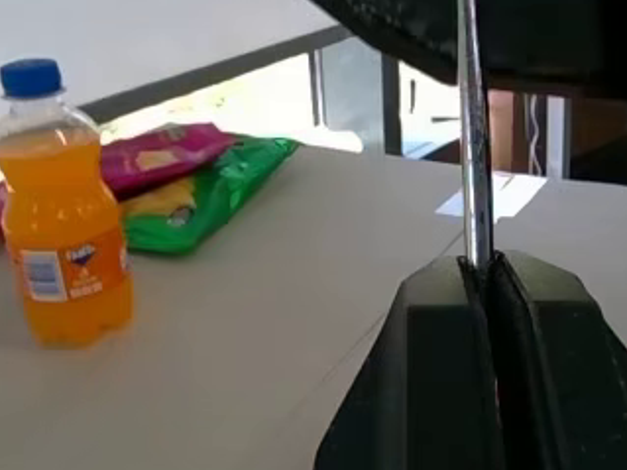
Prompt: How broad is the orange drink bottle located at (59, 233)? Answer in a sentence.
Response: The width across the orange drink bottle located at (59, 233) works out to 5.7 cm.

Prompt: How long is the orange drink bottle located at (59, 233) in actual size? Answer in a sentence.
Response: Physically, the orange drink bottle located at (59, 233) is about 16.4 cm in length.

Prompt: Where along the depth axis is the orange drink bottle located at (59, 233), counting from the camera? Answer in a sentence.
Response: The orange drink bottle located at (59, 233) sits 42.0 cm from the camera.

